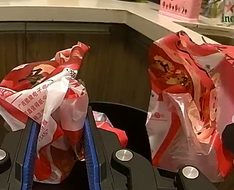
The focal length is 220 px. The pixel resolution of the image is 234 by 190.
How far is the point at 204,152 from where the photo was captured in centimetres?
15.1

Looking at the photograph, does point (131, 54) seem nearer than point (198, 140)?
No

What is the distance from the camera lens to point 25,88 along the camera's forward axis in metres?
0.110

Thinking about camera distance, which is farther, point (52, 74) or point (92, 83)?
point (92, 83)

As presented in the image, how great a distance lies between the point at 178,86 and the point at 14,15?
591 mm

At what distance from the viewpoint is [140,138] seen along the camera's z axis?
349 millimetres

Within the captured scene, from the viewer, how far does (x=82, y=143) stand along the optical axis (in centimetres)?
11.1

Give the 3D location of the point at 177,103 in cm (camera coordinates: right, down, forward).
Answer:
(4.8, 0.8, 17.2)

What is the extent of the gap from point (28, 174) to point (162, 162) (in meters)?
0.141

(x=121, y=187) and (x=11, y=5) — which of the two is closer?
(x=121, y=187)

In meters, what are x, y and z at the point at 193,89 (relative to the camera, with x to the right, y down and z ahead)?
(0.063, -0.003, 0.172)

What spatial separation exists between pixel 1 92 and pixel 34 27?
61.8 cm

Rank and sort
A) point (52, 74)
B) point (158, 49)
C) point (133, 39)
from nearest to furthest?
1. point (52, 74)
2. point (158, 49)
3. point (133, 39)

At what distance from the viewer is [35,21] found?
623 mm

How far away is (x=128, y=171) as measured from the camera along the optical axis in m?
0.077

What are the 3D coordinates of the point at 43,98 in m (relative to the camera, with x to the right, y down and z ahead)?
(-0.033, 0.002, 0.097)

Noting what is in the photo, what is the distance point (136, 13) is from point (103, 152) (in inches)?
25.44

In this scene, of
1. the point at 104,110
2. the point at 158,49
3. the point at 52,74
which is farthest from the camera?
the point at 104,110

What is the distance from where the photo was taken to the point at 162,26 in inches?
20.97

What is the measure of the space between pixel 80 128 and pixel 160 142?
110 mm

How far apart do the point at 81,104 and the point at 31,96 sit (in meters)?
0.024

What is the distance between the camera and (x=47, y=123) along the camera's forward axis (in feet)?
0.322

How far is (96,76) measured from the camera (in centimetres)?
82.9
